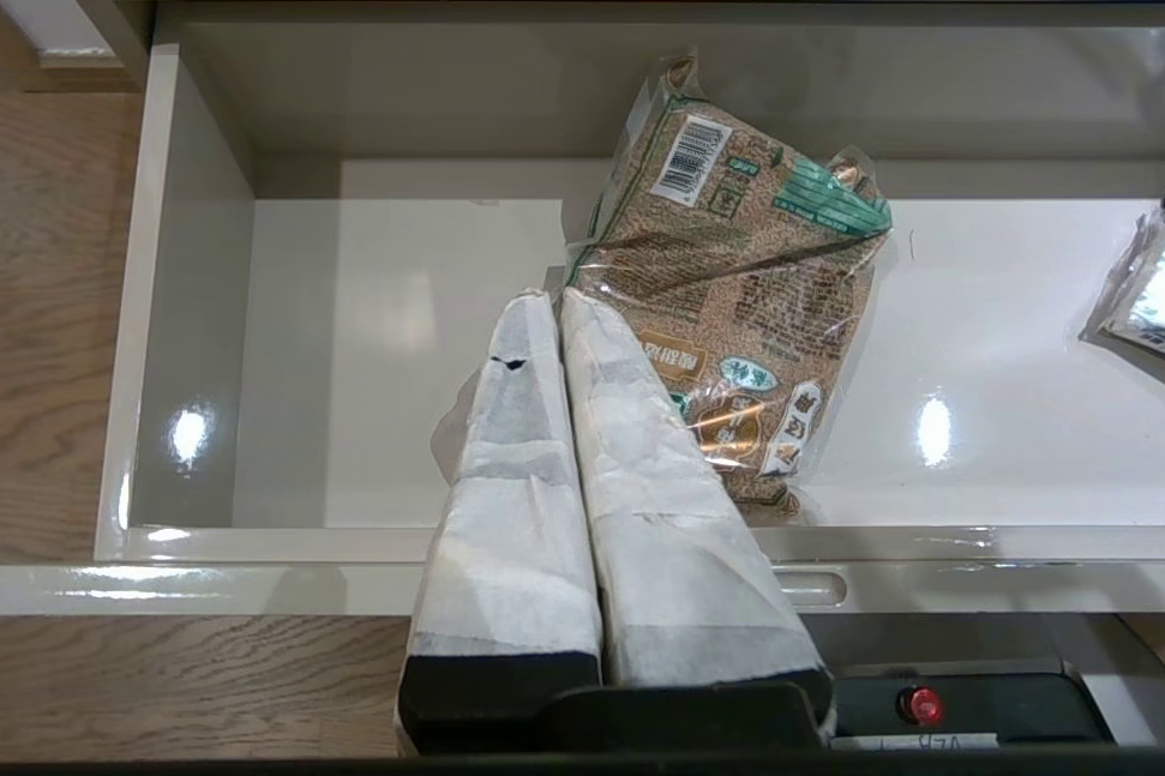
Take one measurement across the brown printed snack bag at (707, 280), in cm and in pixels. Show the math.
Actual span ≈ 17.9 cm
Edge pixels: (586, 240), (855, 329)
Span in the image = √((855 - 586)² + (329 - 240)²) = 283 px
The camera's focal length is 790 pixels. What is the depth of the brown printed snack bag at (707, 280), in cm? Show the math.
Distance = focal length × actual span / span in the image = 790 × 17.9 / 283 = 50.0 cm
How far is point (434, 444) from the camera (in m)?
0.526
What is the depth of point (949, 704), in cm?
62.5
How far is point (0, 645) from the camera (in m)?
0.897
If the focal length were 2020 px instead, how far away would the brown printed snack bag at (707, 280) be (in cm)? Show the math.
Distance = focal length × actual span / span in the image = 2020 × 17.9 / 283 = 127.8 cm
